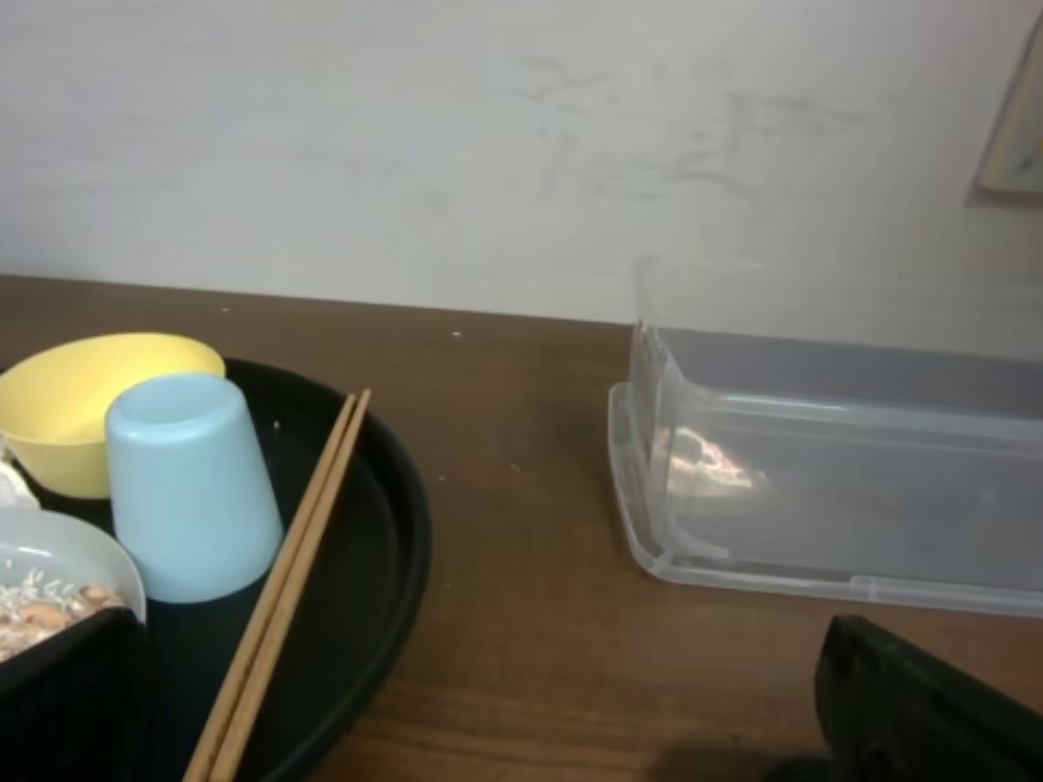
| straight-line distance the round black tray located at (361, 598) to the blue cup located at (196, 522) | 81 millimeters |
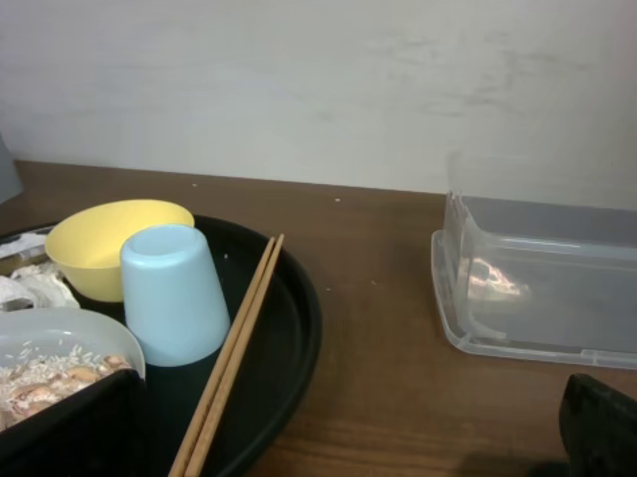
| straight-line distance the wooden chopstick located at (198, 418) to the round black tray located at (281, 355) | 79 millimeters |
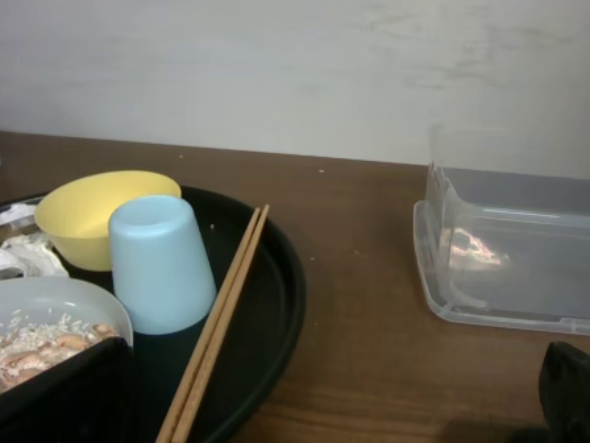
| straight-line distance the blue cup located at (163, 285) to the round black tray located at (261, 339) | 81 millimeters |
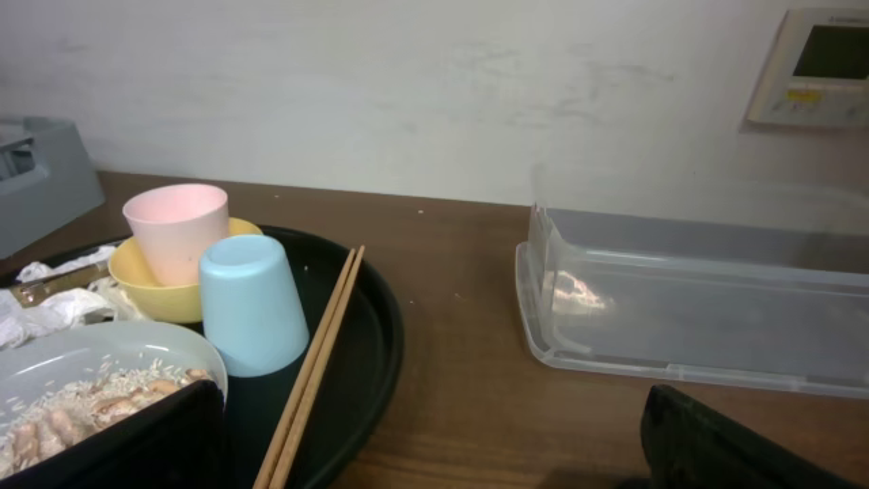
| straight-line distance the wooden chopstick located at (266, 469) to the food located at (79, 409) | 133 millimeters |
